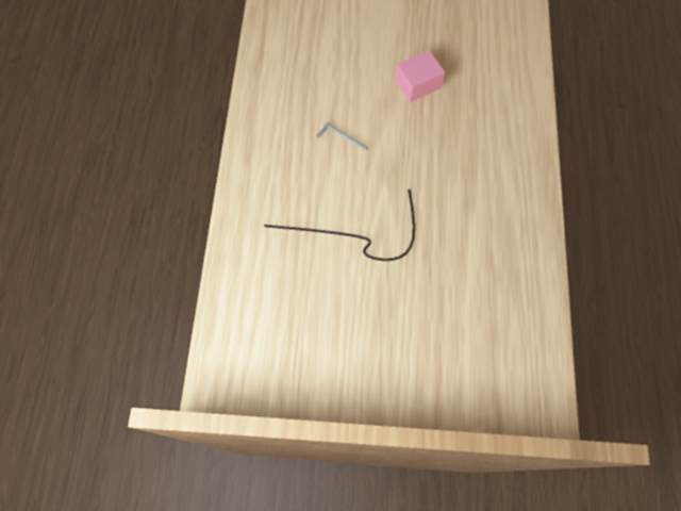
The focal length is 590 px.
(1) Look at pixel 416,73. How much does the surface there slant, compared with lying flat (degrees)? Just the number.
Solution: 0
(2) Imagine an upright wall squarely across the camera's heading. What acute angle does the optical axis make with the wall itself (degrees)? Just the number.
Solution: 21
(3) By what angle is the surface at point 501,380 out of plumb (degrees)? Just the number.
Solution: 90
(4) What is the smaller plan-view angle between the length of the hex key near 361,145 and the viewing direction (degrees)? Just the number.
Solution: 56
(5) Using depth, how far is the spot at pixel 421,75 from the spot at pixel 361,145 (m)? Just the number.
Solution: 0.151
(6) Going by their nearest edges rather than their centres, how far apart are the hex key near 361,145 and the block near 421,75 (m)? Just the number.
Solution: 0.113
